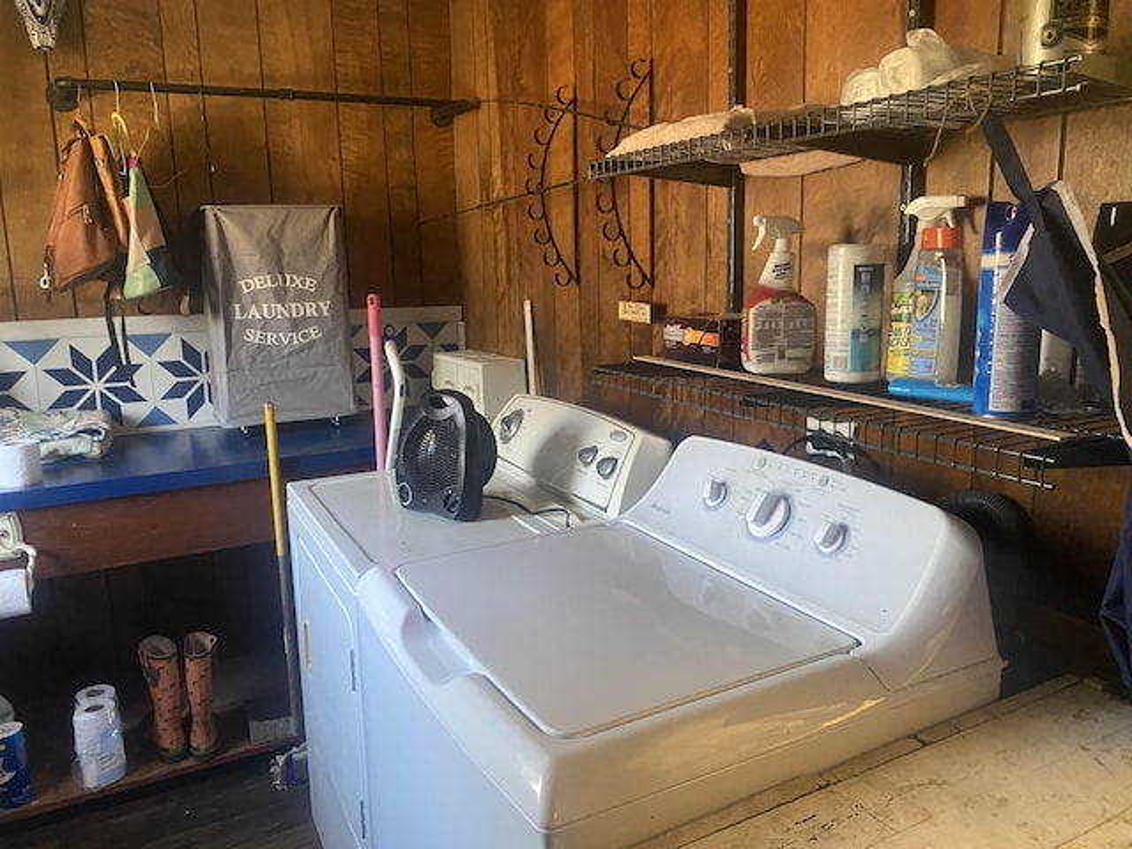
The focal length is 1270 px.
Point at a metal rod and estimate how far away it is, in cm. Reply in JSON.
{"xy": [73, 87], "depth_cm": 302.2}
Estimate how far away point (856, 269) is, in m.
1.871
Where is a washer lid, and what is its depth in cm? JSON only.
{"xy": [607, 625], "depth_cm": 165.6}
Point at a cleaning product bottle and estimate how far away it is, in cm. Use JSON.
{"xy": [908, 278], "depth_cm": 180.9}
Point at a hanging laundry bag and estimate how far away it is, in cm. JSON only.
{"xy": [276, 313], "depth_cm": 305.7}
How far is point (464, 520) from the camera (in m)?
2.163
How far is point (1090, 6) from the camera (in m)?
1.497
